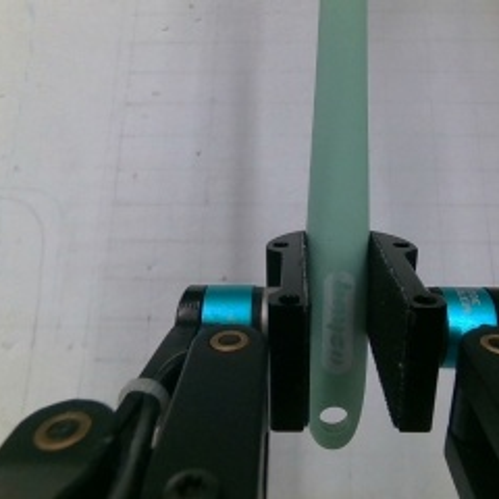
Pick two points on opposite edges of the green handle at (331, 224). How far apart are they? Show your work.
True size ≈ 1.5 cm
Edges: (308, 224), (369, 224)
Size in the image = 369 − 308 = 61 px
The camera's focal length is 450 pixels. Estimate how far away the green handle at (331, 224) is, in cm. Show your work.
Distance from the camera = focal length × true size / size in the image = 450 × 1.5 / 61 = 11.1 cm
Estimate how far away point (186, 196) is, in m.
0.233
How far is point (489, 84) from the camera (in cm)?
24.6
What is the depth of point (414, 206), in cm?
22.9
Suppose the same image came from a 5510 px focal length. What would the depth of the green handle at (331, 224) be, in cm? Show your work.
Distance from the camera = focal length × true size / size in the image = 5510 × 1.5 / 61 = 135.5 cm
